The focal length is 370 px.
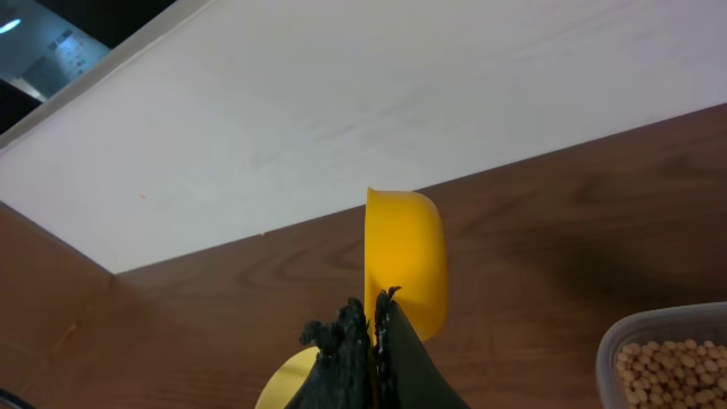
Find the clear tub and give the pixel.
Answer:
(608, 342)

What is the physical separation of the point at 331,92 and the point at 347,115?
3.7cm

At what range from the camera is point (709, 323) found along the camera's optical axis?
23.7 cm

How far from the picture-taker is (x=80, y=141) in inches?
24.42

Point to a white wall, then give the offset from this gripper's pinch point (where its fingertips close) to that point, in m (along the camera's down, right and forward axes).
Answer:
[342, 103], offset (-0.166, -0.023, 0.397)

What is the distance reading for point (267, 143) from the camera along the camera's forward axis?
556 mm

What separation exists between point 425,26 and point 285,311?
0.413m

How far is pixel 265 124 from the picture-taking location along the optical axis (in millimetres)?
532

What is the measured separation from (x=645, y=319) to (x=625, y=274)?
11.3 centimetres

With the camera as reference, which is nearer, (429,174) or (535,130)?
(535,130)

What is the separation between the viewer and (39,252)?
807 mm

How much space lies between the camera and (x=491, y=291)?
0.396 meters

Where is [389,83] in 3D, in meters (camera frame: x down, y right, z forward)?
(-0.150, 0.037, 0.463)

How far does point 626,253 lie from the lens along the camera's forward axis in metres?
0.355

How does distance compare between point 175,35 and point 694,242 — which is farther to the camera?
point 175,35

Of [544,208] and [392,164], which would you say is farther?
[392,164]

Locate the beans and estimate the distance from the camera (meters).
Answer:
[673, 364], 0.238 meters

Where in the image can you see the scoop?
[406,261]

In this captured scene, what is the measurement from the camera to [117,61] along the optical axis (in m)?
0.513

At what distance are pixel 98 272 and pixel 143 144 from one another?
481 mm

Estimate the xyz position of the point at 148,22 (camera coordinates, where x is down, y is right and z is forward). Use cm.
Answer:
(-24.7, -28.9, 49.9)
